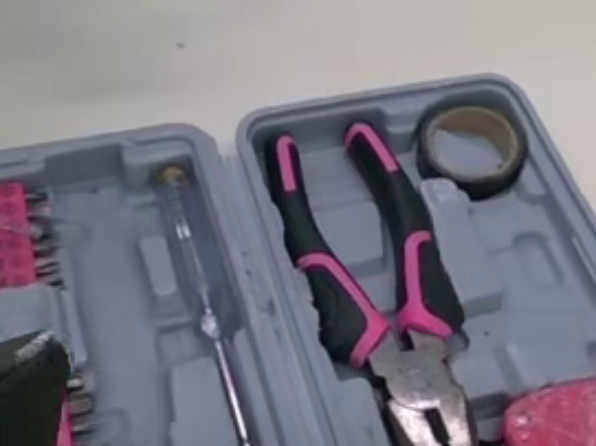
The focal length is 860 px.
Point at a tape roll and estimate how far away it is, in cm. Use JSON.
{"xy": [467, 121], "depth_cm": 34.9}
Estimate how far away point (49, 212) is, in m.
0.317
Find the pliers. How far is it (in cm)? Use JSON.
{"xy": [403, 354], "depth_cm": 28.9}
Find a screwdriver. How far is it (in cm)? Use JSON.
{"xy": [183, 216], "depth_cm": 31.6}
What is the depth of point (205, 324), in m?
0.294
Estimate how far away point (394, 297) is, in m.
0.305
